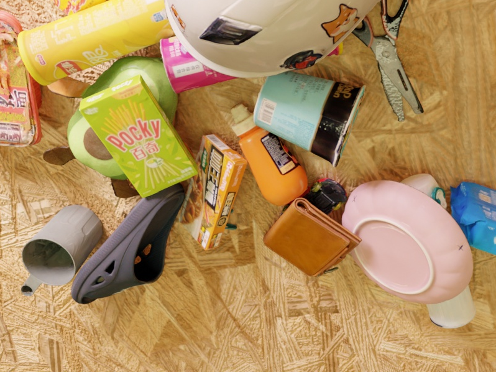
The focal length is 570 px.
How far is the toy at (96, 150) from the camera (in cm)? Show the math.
Edge pixels: (157, 58), (100, 174)
Actual span across the line of sight ≈ 17.7 cm
Span in pixels = √((157 - 100)² + (174 - 58)²) = 129 px
Distance = focal length · actual span / span in pixels = 570 · 17.7 / 129 = 78.2 cm
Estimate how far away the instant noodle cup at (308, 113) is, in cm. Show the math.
Edge pixels: (258, 94), (351, 127)
Actual span across the line of sight ≈ 12.5 cm
Span in pixels = √((351 - 258)² + (127 - 94)²) = 99 px
Distance = focal length · actual span / span in pixels = 570 · 12.5 / 99 = 72.0 cm
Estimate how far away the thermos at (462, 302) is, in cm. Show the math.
Edge pixels: (415, 174), (457, 328)
Actual span across the line of sight ≈ 22.1 cm
Span in pixels = √((457 - 415)² + (328 - 174)²) = 160 px
Distance = focal length · actual span / span in pixels = 570 · 22.1 / 160 = 78.7 cm
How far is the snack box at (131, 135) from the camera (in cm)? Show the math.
Edge pixels: (106, 88), (170, 186)
Actual span across the line of sight ≈ 14.9 cm
Span in pixels = √((170 - 106)² + (186 - 88)²) = 117 px
Distance = focal length · actual span / span in pixels = 570 · 14.9 / 117 = 72.6 cm
